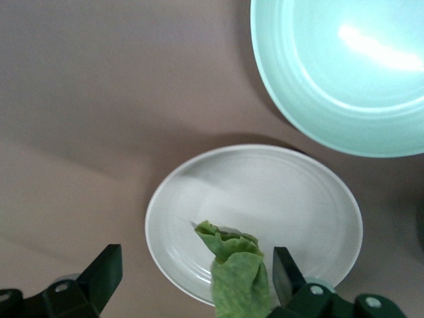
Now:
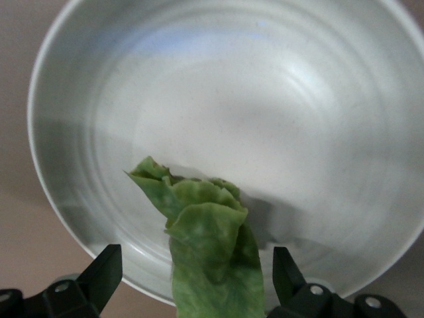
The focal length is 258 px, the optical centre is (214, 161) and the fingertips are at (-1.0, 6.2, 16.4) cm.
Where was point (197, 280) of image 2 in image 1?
[229, 291]
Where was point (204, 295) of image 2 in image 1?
[234, 300]
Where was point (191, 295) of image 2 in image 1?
[225, 299]
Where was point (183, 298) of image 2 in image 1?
[219, 301]
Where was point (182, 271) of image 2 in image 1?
[219, 285]
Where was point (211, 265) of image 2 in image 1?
[242, 283]
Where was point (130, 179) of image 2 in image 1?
[194, 232]
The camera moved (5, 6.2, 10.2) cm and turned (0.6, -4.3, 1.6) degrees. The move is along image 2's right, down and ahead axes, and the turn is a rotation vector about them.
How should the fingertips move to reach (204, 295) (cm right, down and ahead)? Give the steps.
In image 1: (234, 300)
Lens distortion: small
Without the rotation = (234, 300) rotated by (-0.6, 4.3, -1.6) degrees = (258, 304)
Disparity in x = 258 - 204 = 54 px
Pixels from centre = 258 - 214 = 44 px
Depth = (focal length * move right - pixels from centre * move ahead) / disparity = (258 * 5 - 44 * 10.2) / 54 = (1290 - 448.8) / 54 = 841.2 / 54 = 15.6 cm
Right of the camera = (x - centre x) * depth / focal length = (204 - 214) * 15.6 / 258 = -0.6 cm
Down from the camera = (y - centre y) * depth / focal length = (295 - 161) * 15.6 / 258 = 8.1 cm
From the fingertips = (right, down, depth) - fingertips = (-0.6, 8.1, 15.6) - (-1.0, 6.2, 16.4) = (0.4, 1.9, -0.8) cm
Is that point where the fingertips would close? no
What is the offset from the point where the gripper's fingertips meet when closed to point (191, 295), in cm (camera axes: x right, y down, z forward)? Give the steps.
In image 1: (225, 299)
Lens distortion: small
Without the rotation = (225, 299) rotated by (-0.6, 4.3, -1.6) degrees = (249, 303)
Disparity in x = 249 - 191 = 58 px
Pixels from centre = 249 - 214 = 35 px
Depth = (focal length * move right - pixels from centre * move ahead) / disparity = (258 * 5 - 35 * 10.2) / 58 = (1290 - 357) / 58 = 933 / 58 = 16.1 cm
Right of the camera = (x - centre x) * depth / focal length = (191 - 214) * 16.1 / 258 = -1.4 cm
Down from the camera = (y - centre y) * depth / focal length = (295 - 161) * 16.1 / 258 = 8.4 cm
From the fingertips = (right, down, depth) - fingertips = (-1.4, 8.4, 16.1) - (-1.0, 6.2, 16.4) = (-0.4, 2.2, -0.3) cm
Is that point where the fingertips would close? no
